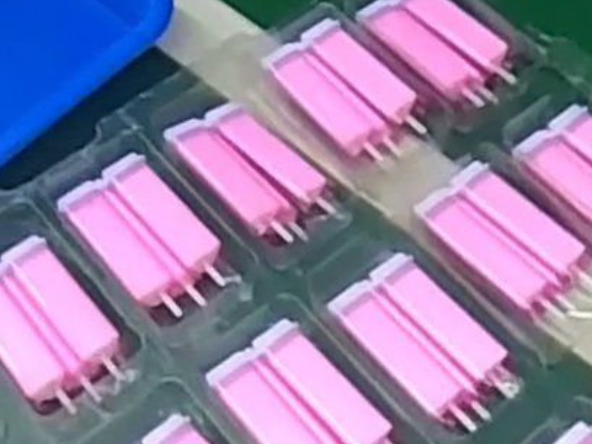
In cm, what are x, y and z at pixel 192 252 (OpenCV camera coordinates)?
(-4.1, 1.2, 41.8)

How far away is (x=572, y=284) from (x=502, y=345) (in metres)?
0.043

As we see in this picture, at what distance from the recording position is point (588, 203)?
42.9cm

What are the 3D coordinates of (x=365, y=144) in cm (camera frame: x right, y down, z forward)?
(2.9, -3.3, 44.7)

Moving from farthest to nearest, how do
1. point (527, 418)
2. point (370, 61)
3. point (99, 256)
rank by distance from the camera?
point (370, 61) > point (99, 256) > point (527, 418)

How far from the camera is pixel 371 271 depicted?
0.408m

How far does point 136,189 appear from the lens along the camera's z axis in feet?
1.439

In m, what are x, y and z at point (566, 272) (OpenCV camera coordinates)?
(0.106, 0.020, 0.416)

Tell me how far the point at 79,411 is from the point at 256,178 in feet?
0.390

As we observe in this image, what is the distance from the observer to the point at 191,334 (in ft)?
1.322

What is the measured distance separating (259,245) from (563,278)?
0.120 metres

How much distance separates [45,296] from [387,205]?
5.55 inches

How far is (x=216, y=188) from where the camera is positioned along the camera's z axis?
0.431 meters

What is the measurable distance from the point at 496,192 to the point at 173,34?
0.540 feet

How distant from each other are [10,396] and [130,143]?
11.8cm

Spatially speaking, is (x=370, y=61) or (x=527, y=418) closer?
(x=527, y=418)

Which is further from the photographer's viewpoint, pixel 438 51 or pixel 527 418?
pixel 438 51

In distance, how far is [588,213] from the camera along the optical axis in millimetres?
427

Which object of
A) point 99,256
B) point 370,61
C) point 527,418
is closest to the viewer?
point 527,418

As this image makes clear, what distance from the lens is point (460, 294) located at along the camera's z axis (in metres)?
0.405

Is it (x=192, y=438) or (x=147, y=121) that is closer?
(x=192, y=438)

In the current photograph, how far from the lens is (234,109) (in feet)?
1.504

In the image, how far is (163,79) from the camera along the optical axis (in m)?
0.458
